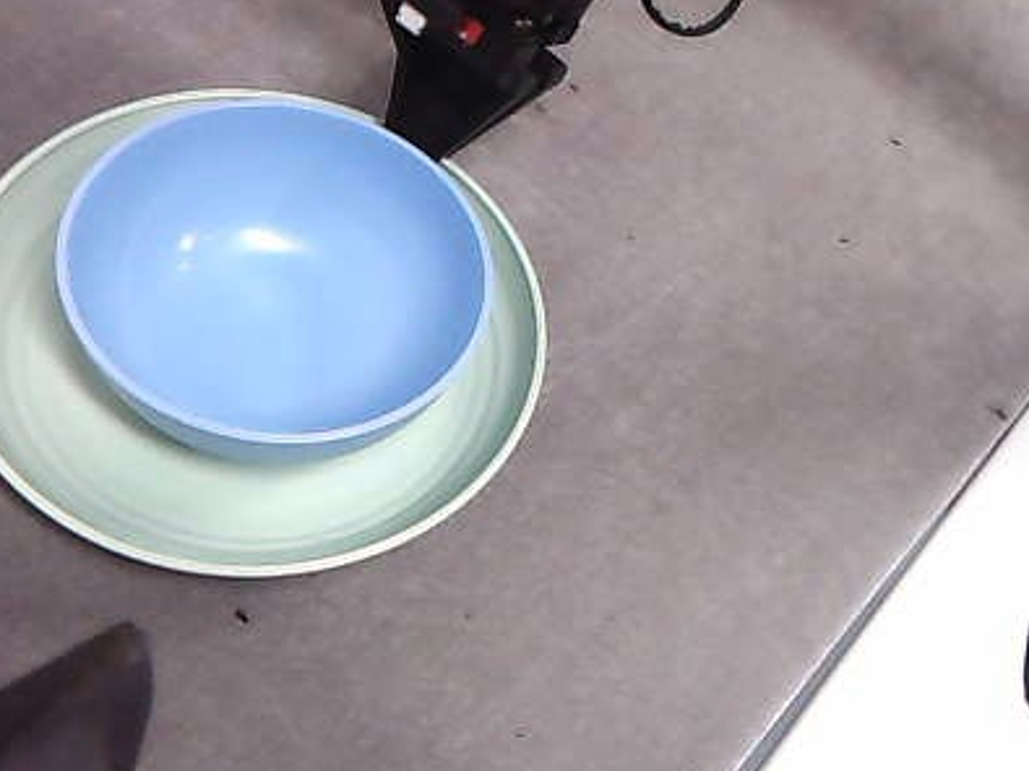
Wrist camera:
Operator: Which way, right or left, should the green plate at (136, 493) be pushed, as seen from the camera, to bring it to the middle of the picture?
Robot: Right.
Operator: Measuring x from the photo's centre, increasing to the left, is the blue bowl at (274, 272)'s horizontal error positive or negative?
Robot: Positive.
